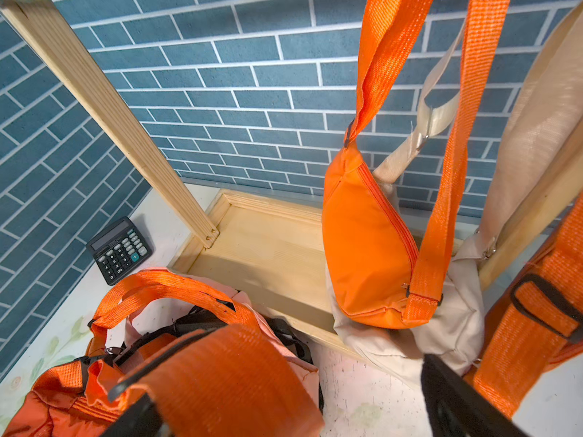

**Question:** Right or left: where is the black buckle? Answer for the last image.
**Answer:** right

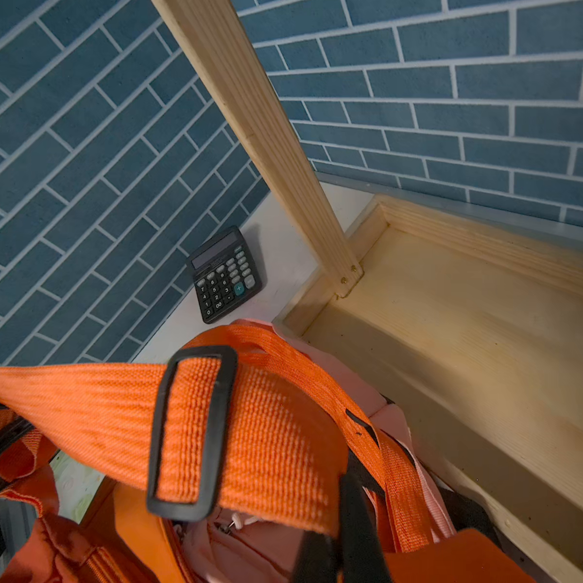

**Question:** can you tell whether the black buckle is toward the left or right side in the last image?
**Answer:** left

